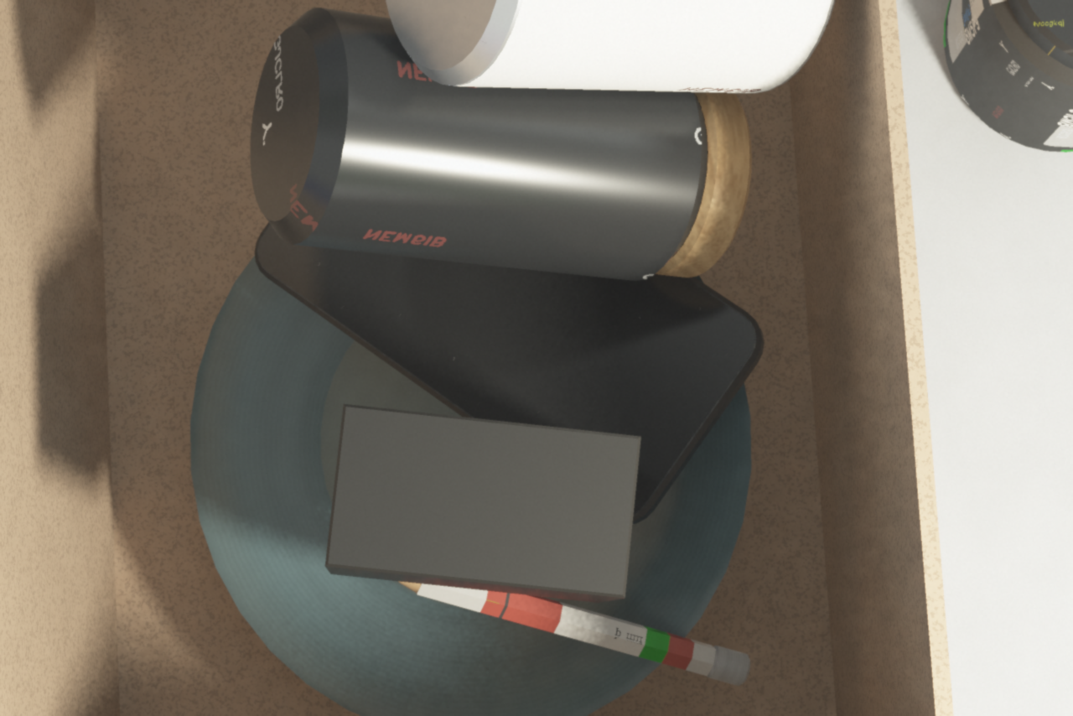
the pencil seen at [598, 630] depth estimate ... 755mm
the spot at [463, 204] depth from viewpoint ... 677mm
the box seen at [483, 505] range from camera ... 661mm
distance from camera to the jar seen at [489, 162] ... 675mm
camera range to the spot at [479, 328] ... 767mm
Euclidean the jar seen at [489, 162]–the pencil seen at [598, 630] ... 164mm
